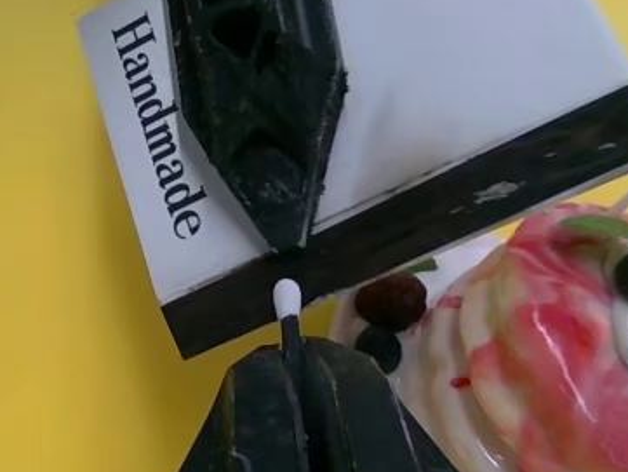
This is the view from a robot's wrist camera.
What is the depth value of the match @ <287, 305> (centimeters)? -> ~10.7 centimeters
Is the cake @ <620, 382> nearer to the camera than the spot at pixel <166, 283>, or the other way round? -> the spot at pixel <166, 283>
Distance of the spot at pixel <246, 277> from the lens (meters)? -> ~0.115 meters
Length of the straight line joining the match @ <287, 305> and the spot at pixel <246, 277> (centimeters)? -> ~1.1 centimeters
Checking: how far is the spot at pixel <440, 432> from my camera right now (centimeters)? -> ~18.2 centimeters
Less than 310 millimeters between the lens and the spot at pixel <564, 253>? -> yes
